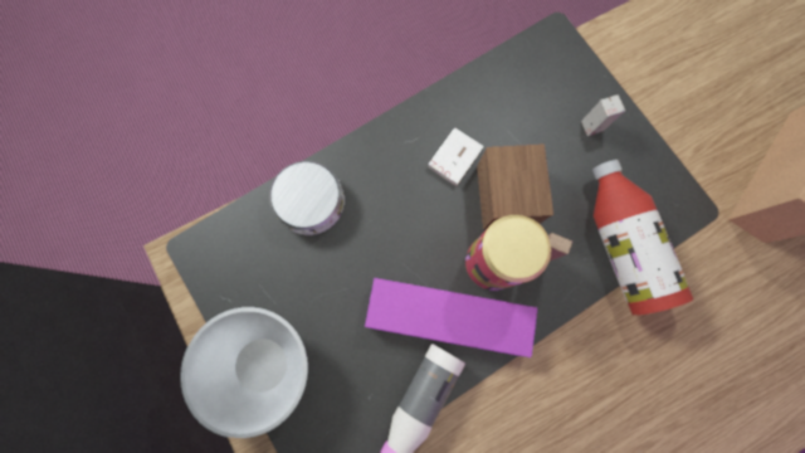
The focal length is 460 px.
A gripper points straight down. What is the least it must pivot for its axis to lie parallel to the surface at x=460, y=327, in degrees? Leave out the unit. 90
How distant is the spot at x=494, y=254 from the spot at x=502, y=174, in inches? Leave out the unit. 4.6
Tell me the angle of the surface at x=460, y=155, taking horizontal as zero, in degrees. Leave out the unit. 0
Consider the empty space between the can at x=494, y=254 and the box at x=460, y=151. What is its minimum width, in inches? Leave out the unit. 2.9
